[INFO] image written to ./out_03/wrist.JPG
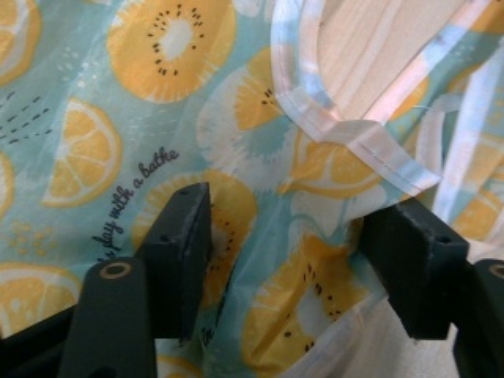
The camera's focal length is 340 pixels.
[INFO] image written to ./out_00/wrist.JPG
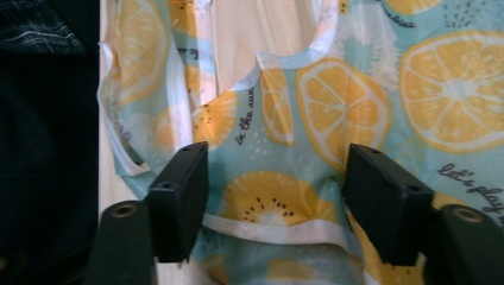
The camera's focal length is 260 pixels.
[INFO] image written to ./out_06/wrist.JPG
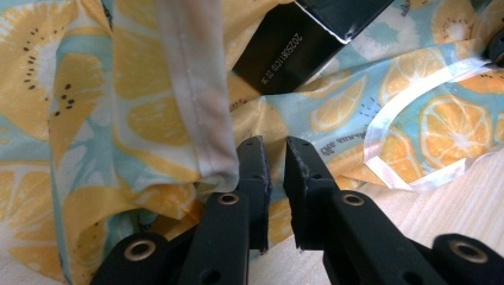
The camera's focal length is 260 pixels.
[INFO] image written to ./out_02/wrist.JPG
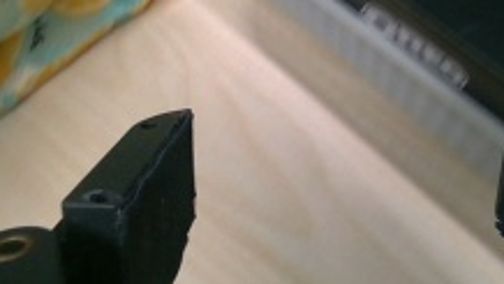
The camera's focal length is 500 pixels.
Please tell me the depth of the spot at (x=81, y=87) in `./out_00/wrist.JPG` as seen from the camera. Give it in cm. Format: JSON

{"result_cm": 18.4}

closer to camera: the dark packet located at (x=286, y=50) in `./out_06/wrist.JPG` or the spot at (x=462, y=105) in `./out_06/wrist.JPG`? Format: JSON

{"result": "dark packet located at (x=286, y=50) in `./out_06/wrist.JPG`"}

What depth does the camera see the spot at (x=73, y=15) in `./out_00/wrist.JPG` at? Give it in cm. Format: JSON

{"result_cm": 19.5}

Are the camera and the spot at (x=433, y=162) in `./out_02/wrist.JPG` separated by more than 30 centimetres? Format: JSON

{"result": false}

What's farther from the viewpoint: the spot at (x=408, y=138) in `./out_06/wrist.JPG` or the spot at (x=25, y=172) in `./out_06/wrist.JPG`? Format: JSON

{"result": "spot at (x=408, y=138) in `./out_06/wrist.JPG`"}

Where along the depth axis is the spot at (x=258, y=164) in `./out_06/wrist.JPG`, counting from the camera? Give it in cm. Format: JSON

{"result_cm": 8.3}

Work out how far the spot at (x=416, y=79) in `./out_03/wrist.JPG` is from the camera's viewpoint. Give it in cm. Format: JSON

{"result_cm": 11.3}

